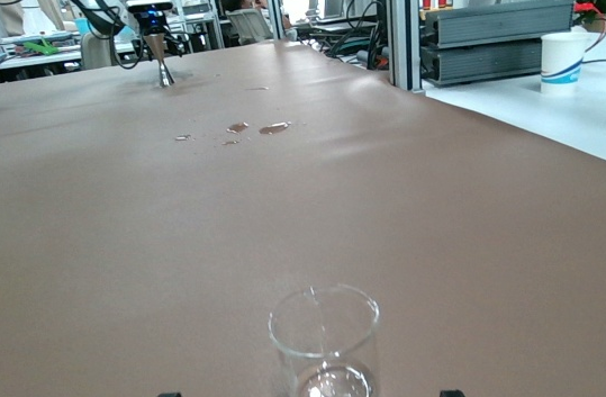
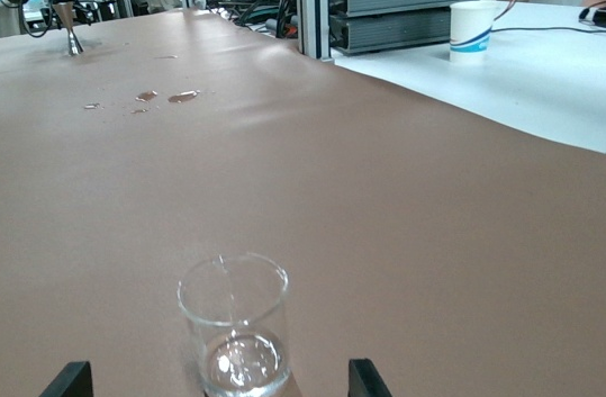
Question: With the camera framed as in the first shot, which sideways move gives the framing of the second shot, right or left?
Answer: right

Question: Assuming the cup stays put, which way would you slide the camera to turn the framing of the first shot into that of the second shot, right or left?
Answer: right

